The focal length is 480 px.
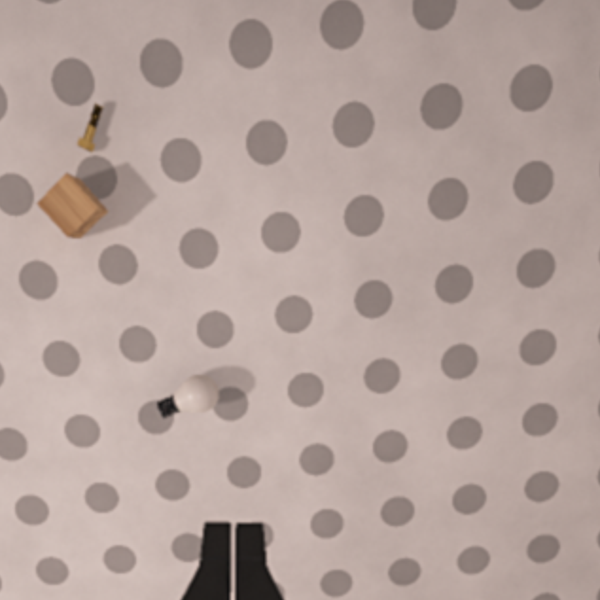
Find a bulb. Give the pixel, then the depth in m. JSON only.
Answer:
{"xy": [190, 398], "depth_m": 0.308}

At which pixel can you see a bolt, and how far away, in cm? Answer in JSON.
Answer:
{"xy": [91, 129], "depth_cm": 30.2}

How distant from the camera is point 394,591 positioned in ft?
1.22

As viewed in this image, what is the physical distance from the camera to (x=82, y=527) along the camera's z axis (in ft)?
1.08

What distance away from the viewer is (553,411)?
0.37 m

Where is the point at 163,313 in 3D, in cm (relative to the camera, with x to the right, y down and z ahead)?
(-9.6, 1.1, 32.5)

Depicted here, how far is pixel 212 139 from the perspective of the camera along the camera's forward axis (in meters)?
0.32

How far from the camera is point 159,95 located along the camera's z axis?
313mm

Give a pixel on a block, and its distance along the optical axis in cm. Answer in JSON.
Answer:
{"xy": [72, 207], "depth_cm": 28.6}

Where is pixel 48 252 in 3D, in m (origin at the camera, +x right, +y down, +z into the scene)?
(-0.169, -0.030, 0.310)

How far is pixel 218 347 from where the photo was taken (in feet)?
1.09

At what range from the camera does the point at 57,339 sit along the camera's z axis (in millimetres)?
316

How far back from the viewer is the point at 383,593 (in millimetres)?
371
